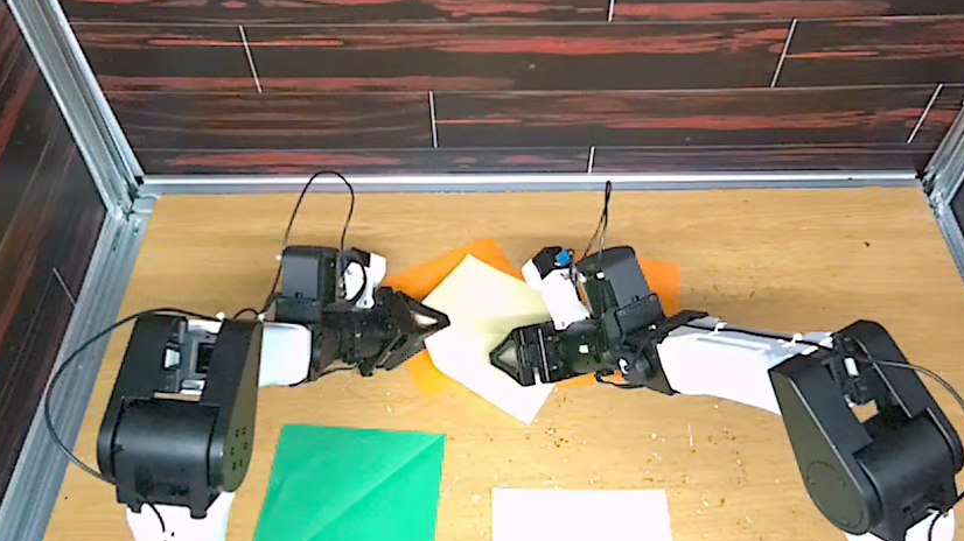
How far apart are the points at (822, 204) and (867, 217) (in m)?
0.063
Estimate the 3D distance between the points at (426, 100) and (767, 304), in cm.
52.2
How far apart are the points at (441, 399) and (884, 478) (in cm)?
54.5
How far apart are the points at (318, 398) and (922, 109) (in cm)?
89.6
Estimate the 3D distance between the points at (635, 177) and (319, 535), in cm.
69.0
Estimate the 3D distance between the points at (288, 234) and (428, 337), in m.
0.217
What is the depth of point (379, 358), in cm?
97.7
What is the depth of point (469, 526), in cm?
91.2
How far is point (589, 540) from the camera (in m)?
0.908
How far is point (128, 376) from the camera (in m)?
0.615
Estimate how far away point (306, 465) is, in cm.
96.1
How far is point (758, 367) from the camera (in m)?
0.645
